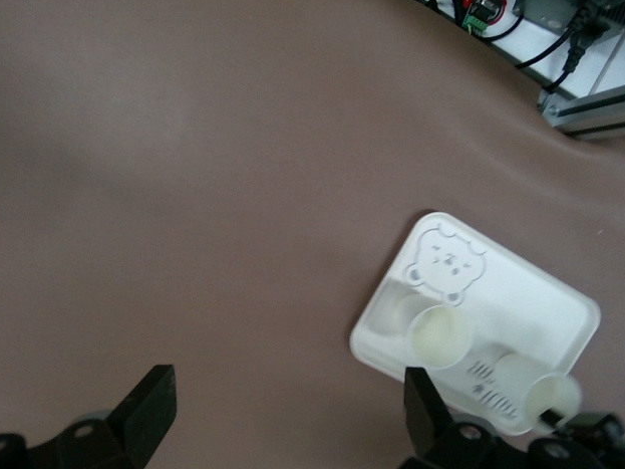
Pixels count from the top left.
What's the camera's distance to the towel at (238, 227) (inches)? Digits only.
not visible

dist the surface at (339, 339) to the surface at (98, 197) (inches)? Digits only.
13.6

Where in the image do you see the tray, and how far from the camera (in inches)?
(512, 286), 20.7 inches

